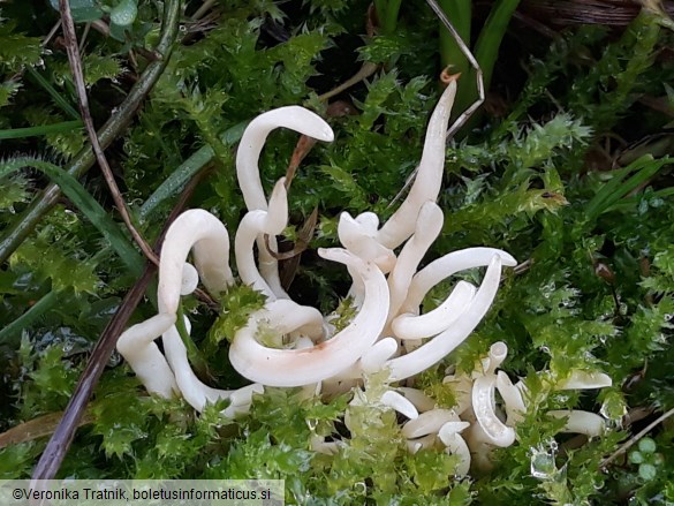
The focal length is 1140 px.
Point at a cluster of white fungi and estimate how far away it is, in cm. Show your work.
Pixel: (373, 306)
Edge pixels: (163, 250), (605, 385)
Apparent size = sqrt((605 - 163)**2 + (385 - 250)**2) = 462 px
Actual size ~ 6.8 cm
Distance from the camera = focal length * actual size / apparent size = 1140 * 6.8 / 462 = 16.8 cm
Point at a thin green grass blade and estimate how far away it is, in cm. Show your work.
Pixel: (188, 171)
Edge pixels: (138, 214), (247, 121)
Apparent size = sqrt((247 - 138)**2 + (214 - 121)**2) = 143 px
Actual size ~ 2.3 cm
Distance from the camera = focal length * actual size / apparent size = 1140 * 2.3 / 143 = 18.3 cm
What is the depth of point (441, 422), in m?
0.17
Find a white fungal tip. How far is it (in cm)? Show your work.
Pixel: (489, 414)
Edge pixels: (478, 378), (501, 447)
Apparent size = sqrt((501 - 478)**2 + (447 - 378)**2) = 73 px
Actual size ~ 1.1 cm
Distance from the camera = focal length * actual size / apparent size = 1140 * 1.1 / 73 = 17.2 cm
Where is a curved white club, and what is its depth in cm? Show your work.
Pixel: (252, 168)
Edge pixels: (271, 288), (280, 108)
Apparent size = sqrt((280 - 271)**2 + (288 - 108)**2) = 180 px
Actual size ~ 2.7 cm
Distance from the camera = focal length * actual size / apparent size = 1140 * 2.7 / 180 = 17.1 cm
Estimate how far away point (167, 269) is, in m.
0.15
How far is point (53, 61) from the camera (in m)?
0.19
